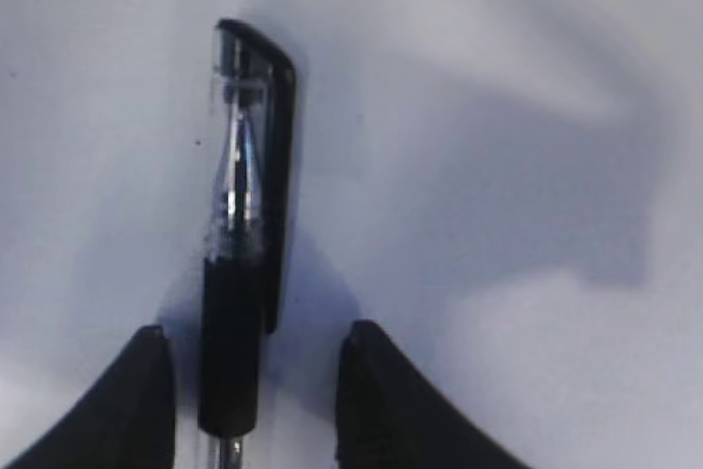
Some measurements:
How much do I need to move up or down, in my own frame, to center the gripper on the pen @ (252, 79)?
Up 1.8 in.
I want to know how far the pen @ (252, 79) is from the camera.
4.2 in.
